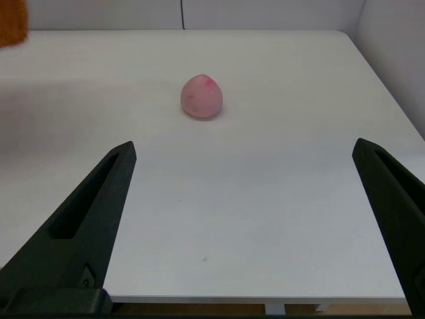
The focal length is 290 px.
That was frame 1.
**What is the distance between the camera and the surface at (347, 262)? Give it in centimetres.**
roughly 25.2 cm

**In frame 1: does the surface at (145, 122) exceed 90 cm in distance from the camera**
no

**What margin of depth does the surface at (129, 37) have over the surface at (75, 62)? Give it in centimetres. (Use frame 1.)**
roughly 8.6 cm

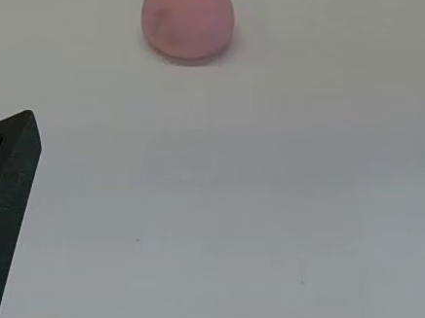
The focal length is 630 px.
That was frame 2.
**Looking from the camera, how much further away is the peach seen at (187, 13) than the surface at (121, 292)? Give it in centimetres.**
roughly 10.6 cm

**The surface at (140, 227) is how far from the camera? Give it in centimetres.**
roughly 31.2 cm

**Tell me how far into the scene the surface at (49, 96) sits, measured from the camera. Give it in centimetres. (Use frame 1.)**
roughly 46.0 cm

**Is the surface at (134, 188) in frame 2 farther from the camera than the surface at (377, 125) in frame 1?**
no

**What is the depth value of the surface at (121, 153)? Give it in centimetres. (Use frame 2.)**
roughly 34.9 cm

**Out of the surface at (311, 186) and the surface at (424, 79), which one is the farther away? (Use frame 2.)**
the surface at (424, 79)

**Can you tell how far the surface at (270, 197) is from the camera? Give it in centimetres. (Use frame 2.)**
roughly 32.6 cm

